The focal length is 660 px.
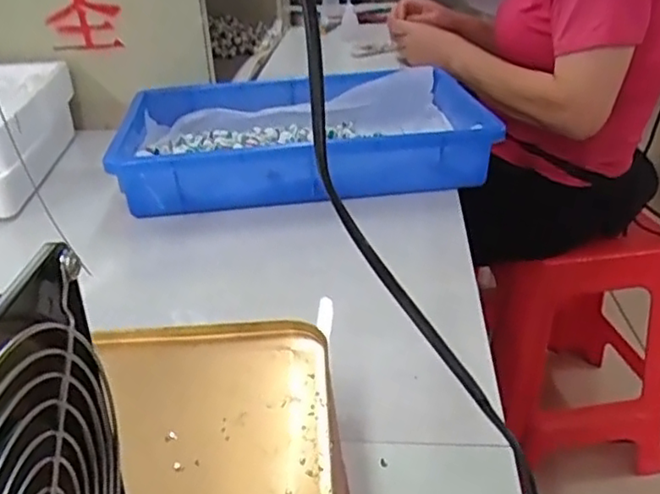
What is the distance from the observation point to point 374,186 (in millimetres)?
638

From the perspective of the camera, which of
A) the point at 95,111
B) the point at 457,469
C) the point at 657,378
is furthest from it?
the point at 657,378

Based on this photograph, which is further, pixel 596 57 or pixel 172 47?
pixel 596 57

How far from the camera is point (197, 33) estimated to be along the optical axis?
767 mm

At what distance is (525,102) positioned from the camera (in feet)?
3.10

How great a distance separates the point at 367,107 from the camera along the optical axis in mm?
784

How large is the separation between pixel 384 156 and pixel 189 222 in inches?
7.49

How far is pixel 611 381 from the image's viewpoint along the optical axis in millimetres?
1426

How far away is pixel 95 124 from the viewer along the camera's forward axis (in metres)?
0.83

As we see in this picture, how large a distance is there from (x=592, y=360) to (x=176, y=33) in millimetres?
1247

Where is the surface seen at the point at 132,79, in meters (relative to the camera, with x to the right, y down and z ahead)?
(-0.242, -0.205, 0.809)

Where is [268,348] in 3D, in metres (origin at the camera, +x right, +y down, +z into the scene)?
(-0.031, 0.051, 0.330)

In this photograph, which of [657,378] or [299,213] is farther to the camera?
[657,378]

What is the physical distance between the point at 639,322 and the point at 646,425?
325 millimetres

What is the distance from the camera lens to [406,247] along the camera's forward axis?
1.740 ft

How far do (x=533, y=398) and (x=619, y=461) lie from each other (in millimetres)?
235

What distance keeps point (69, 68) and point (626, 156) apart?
2.693 ft

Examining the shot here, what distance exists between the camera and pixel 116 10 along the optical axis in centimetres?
77.2

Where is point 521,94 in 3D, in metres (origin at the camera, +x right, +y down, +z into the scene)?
(0.278, -0.222, 0.957)

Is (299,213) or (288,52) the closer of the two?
(299,213)

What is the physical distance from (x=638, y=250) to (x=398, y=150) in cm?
68.3

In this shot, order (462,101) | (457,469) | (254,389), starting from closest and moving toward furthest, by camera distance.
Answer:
(254,389)
(457,469)
(462,101)

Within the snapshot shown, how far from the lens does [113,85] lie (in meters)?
0.81
